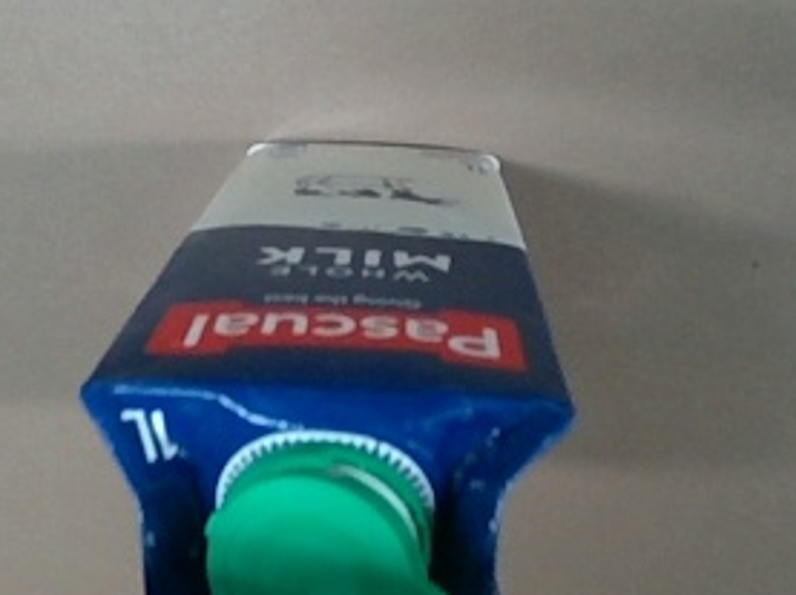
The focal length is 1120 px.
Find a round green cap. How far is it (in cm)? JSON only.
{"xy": [326, 567], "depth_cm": 14.6}
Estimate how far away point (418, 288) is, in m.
0.198
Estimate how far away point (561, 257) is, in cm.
34.0
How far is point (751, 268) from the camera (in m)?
0.338
